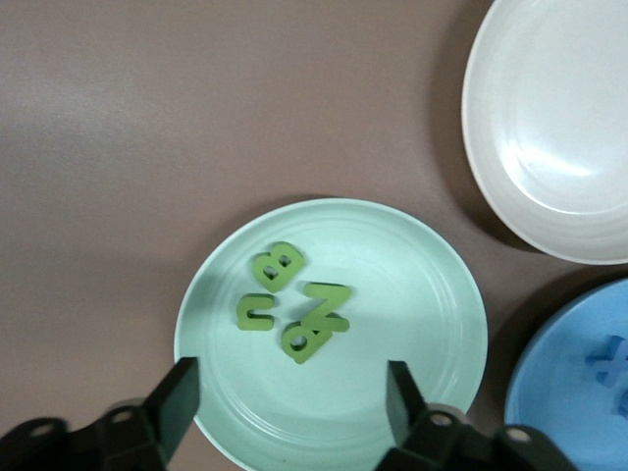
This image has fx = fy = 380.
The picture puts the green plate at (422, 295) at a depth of 25.5 cm.
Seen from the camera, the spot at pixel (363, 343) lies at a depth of 26.3 cm.
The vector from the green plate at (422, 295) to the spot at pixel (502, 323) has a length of 6.8 cm.
